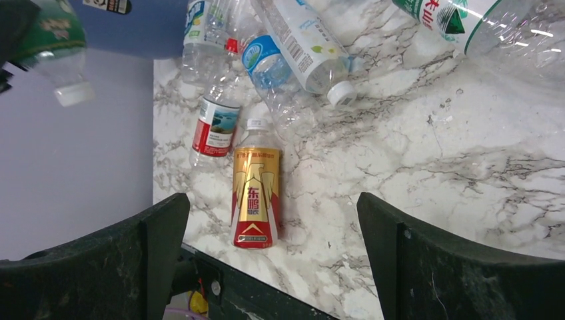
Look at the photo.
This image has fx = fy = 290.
Query: Which of the two, point (84,210) or point (379,81), is further from the camera? Reply in plain English.
Result: Looks like point (84,210).
Query: Which of the two, point (306,115) or point (87,19), is further from the camera? Reply in plain English.
Result: Looks like point (87,19).
Query: Which of the two, point (378,200) or point (364,47), is further from the camera? Reply in plain English.
Result: Looks like point (364,47).
Query: So how far is point (87,19) from point (84,210), in inches? Roughly is fine. Reply in plain English.
Result: Somewhere around 18 inches.
Query: How far back from the lens is point (27,132), in inches? Roughly is fine. Reply in plain English.
Result: 25 inches or so.
